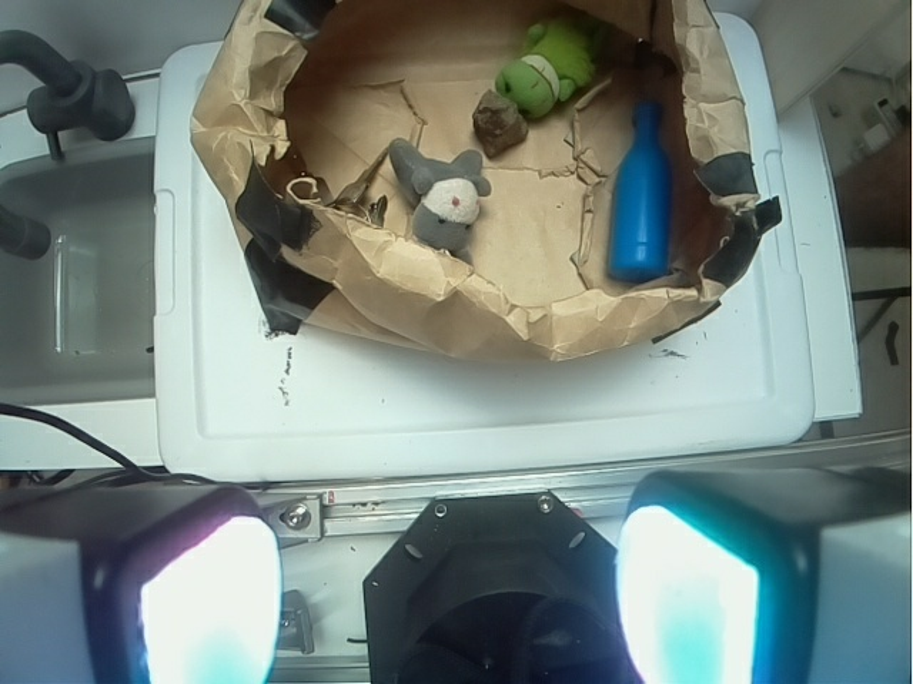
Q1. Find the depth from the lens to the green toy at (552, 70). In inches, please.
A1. 10.6 in.

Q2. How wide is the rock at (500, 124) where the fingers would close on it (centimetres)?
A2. 2.8 cm.

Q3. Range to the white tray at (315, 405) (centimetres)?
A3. 28.9 cm.

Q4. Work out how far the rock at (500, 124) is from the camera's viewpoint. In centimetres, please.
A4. 27.6 cm.

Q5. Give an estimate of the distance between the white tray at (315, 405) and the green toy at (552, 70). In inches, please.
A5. 9.7 in.

